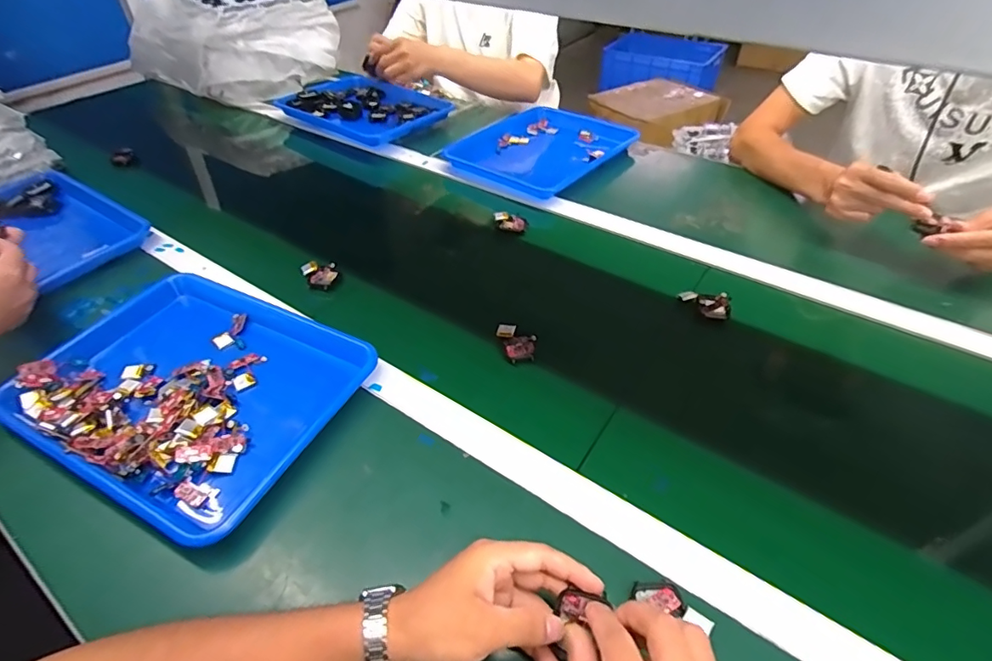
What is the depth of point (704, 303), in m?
0.621
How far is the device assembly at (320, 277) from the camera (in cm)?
69.4
